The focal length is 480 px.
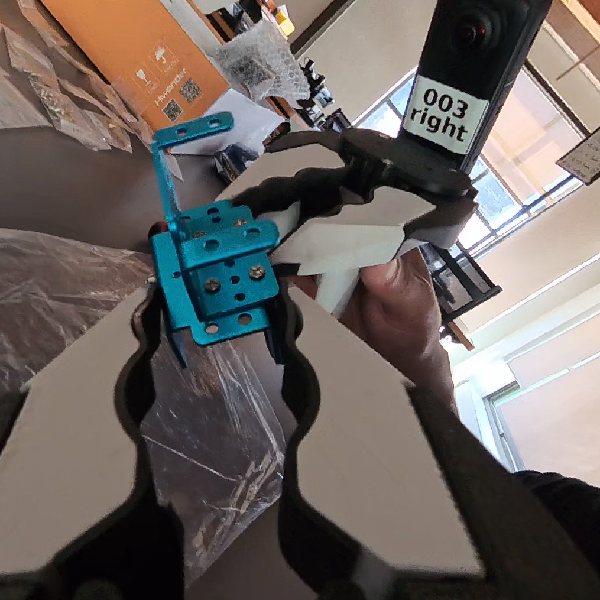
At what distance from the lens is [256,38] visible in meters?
0.689

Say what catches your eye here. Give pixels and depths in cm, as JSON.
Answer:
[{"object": "blue metal bracket assembly", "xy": [210, 275], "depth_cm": 13.7}]

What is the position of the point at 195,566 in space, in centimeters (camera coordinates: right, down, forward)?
(-4.4, 10.7, 17.8)

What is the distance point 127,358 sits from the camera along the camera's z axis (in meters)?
0.095

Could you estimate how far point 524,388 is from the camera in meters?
4.596

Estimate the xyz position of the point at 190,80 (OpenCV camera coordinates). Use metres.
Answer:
(-0.109, -0.201, 0.446)

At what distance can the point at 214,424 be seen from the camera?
24.8cm

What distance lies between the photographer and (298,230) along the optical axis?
0.172 meters

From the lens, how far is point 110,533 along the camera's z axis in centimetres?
6.1

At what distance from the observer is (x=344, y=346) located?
4.23 inches

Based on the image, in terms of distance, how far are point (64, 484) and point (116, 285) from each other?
20.1 centimetres

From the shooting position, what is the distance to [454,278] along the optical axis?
92.56 inches
